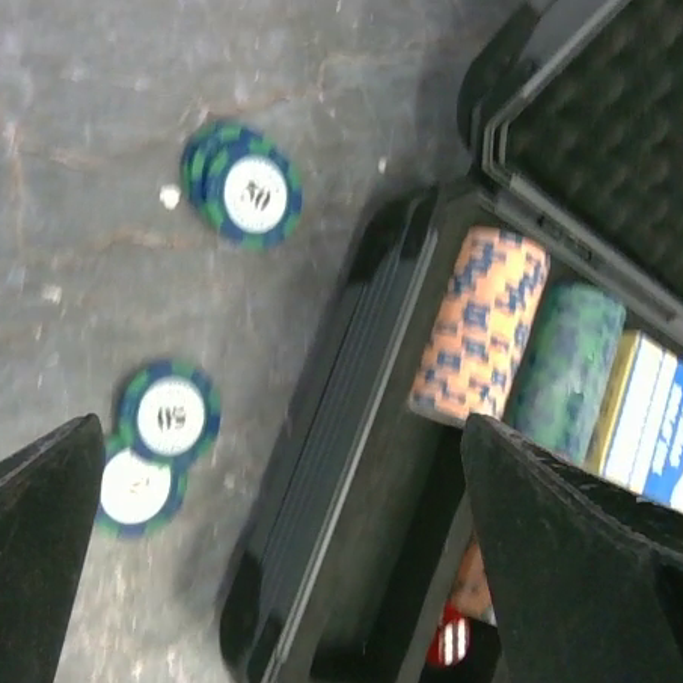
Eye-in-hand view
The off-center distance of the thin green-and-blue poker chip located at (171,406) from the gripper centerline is 4 cm left.
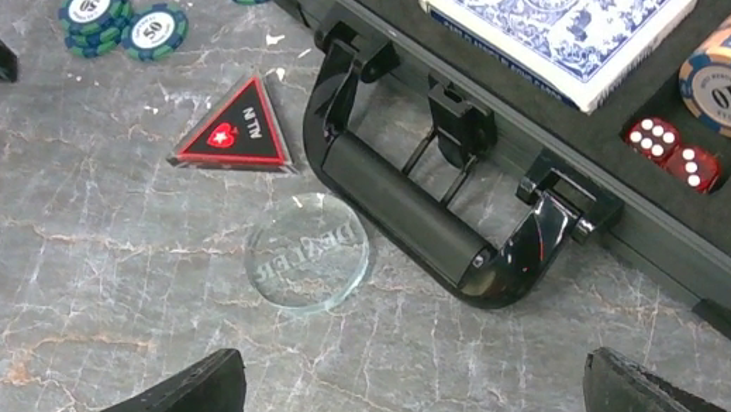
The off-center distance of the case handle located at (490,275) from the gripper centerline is 3 cm right.
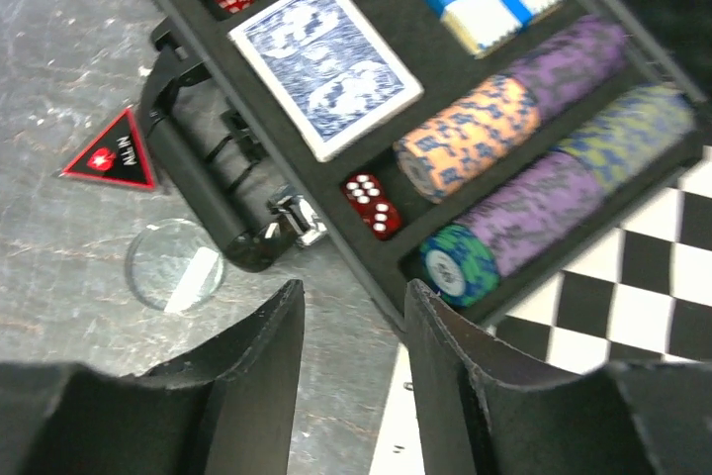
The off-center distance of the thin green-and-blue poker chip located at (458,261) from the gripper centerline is 5 cm right.
